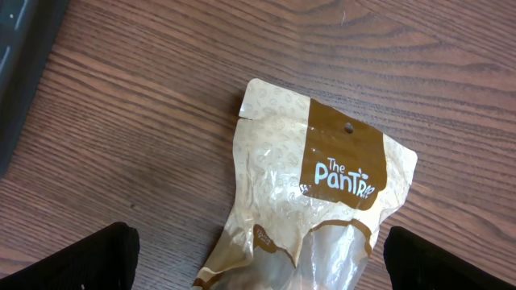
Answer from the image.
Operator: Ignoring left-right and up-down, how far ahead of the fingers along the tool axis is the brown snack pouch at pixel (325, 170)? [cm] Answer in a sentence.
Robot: Only counting the approach direction, the brown snack pouch at pixel (325, 170) is forward of the fingertip plane by 6.5 centimeters.
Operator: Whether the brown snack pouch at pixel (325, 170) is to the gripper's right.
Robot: Yes
